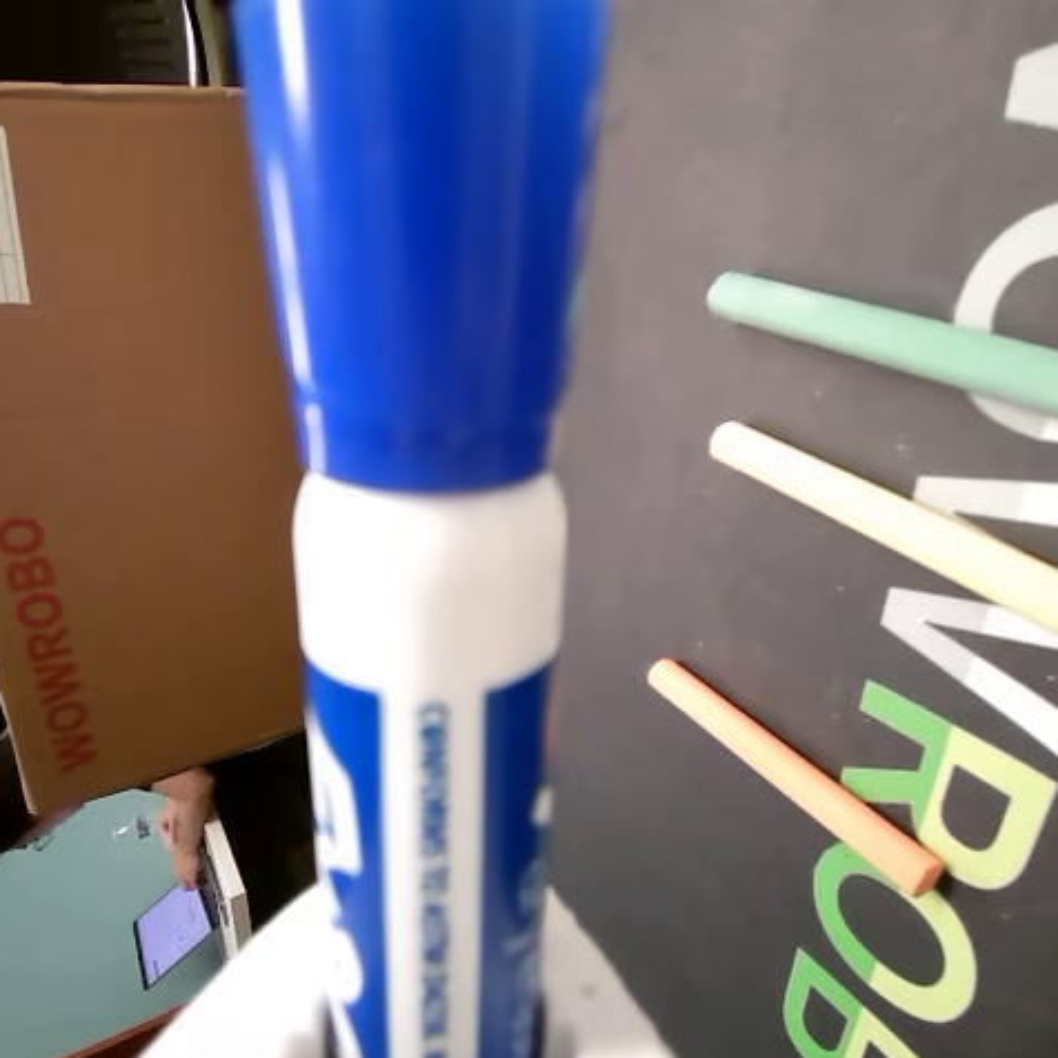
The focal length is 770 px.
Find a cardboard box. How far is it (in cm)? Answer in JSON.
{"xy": [65, 232], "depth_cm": 37.7}
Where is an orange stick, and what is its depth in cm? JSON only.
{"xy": [841, 812], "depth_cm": 17.2}
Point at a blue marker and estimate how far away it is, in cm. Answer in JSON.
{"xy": [425, 498], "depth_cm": 4.8}
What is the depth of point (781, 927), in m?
0.206
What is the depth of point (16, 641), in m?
0.442
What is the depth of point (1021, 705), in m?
0.141
